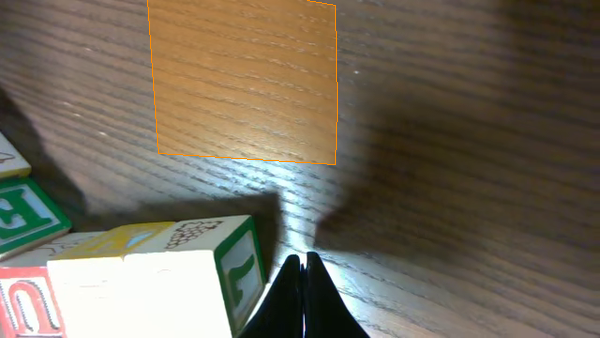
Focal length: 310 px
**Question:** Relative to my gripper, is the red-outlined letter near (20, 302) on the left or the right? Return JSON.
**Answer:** {"estimate": "left"}

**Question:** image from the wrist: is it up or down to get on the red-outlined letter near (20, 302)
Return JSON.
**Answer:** {"estimate": "down"}

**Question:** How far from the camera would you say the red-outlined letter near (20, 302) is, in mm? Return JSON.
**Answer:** {"estimate_mm": 104}

